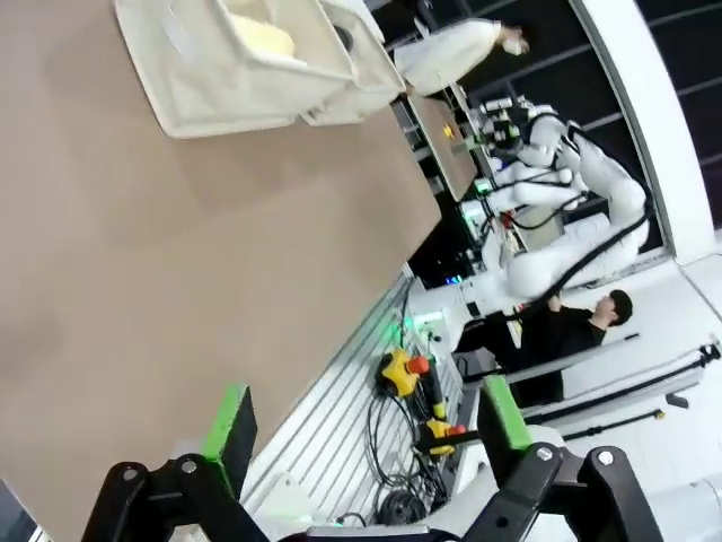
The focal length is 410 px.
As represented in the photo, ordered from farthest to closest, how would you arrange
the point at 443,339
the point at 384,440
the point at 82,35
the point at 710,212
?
the point at 710,212 → the point at 443,339 → the point at 384,440 → the point at 82,35

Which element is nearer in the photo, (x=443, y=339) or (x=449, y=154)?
(x=443, y=339)

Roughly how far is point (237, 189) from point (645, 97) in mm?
4140

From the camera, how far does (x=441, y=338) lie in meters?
1.10

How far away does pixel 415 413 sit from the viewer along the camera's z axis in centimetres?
94.2

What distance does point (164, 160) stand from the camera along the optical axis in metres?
0.38

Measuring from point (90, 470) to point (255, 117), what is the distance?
438 mm

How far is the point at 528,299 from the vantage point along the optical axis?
949 millimetres

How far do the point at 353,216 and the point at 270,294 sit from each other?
281mm

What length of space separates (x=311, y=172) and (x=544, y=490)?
1.958 ft

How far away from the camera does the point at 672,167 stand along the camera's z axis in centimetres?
305.8

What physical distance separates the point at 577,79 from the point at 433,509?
4007mm

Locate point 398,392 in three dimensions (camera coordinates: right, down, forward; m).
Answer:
(0.082, 0.247, 0.856)

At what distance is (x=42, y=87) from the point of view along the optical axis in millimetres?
262

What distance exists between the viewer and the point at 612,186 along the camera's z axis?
88.3 cm

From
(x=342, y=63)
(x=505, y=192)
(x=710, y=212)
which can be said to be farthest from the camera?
(x=710, y=212)

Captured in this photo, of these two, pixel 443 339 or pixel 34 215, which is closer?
pixel 34 215

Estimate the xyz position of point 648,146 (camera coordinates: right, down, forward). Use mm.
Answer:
(2766, -1261, 3109)

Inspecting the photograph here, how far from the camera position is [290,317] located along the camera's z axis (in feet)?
1.56

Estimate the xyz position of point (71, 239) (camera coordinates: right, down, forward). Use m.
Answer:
(-0.231, -0.030, 0.269)

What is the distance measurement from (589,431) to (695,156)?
3.48 m

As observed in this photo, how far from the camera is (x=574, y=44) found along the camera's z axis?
3.15 metres

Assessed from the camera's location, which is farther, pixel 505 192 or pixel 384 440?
pixel 505 192
